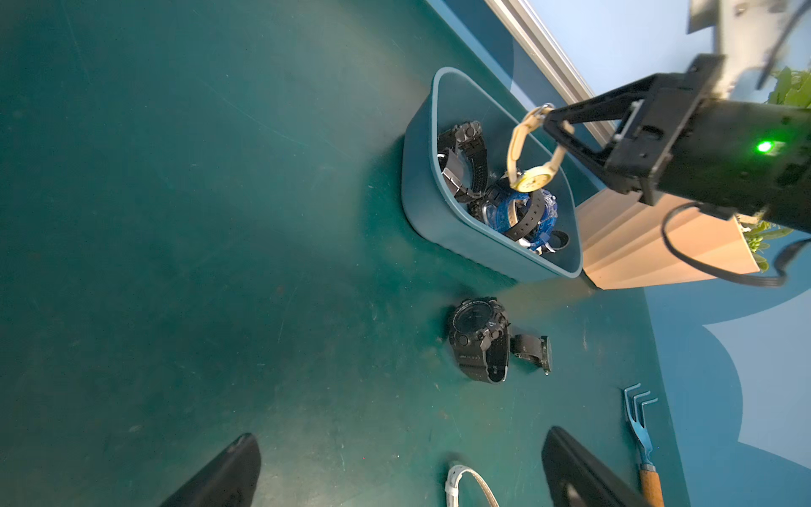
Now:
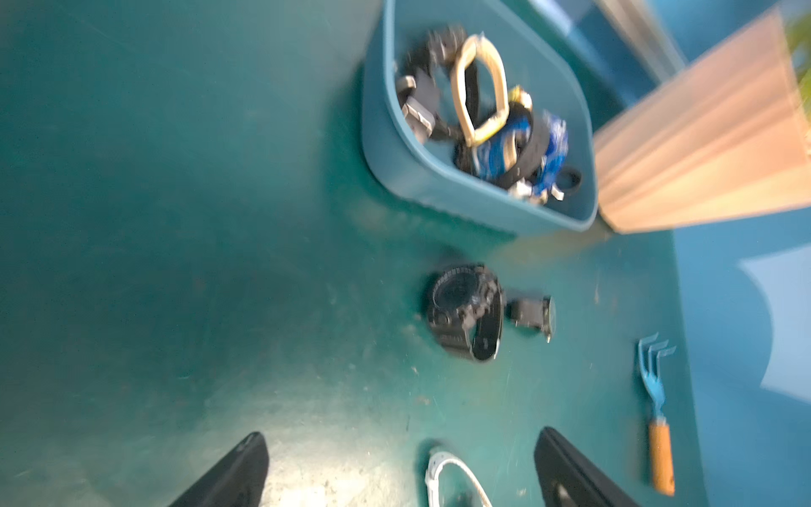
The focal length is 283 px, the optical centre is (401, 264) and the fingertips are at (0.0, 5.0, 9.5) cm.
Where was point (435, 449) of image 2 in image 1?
[453, 462]
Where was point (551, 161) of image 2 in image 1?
[545, 225]
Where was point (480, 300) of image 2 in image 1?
[495, 325]
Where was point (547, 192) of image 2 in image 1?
[541, 249]
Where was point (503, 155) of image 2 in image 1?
[507, 216]
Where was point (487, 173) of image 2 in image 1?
[495, 228]
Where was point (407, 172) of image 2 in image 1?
[440, 219]
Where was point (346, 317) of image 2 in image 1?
[384, 332]
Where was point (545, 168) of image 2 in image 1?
[540, 230]
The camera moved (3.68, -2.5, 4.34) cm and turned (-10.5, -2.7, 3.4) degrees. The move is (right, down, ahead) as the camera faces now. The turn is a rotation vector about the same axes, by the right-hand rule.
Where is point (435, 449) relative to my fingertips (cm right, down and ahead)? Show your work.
Same point in image 1: (453, 462)
Lens distortion: small
Corrected for the turn = (453, 462) rotated by (10.5, 2.7, -3.4) degrees = (470, 391)
Parallax in y = 391 − 449 = -58 px
Pixels from centre = 391 − 264 = 127 px
Depth = (focal length × move down − pixels from centre × move ahead) / parallax = (283 × (-2.5) − 127 × 4.34) / (-58) = (-707.5 − 551.18) / (-58) = -1258.68 / (-58) = 21.7 cm
Right of the camera ≈ 2.6 cm
Down from the camera ≈ 13.2 cm
From the fingertips = (right, down, depth) − fingertips = (2.6, 13.2, 21.7) − (0.0, 5.0, 9.5) = (2.6, 8.2, 12.2) cm
Between the fingers? no
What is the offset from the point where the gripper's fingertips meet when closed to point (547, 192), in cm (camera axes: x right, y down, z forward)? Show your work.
Same point in image 1: (541, 249)
Lens distortion: small
Corrected for the turn = (541, 249) rotated by (10.5, 2.7, -3.4) degrees = (560, 186)
Parallax in x = 560 − 547 = 13 px
Pixels from centre = 560 − 401 = 159 px
Depth = (focal length × move right − pixels from centre × move ahead) / parallax = (283 × 3.68 − 159 × 4.34) / 13 = (1041.44 − 690.06) / 13 = 351.38 / 13 = 27.0 cm
Right of the camera ≈ 13.9 cm
Down from the camera ≈ -6.4 cm
From the fingertips = (right, down, depth) − fingertips = (13.9, -6.4, 27.0) − (0.0, 5.0, 9.5) = (13.9, -11.4, 17.5) cm
Between the fingers? no
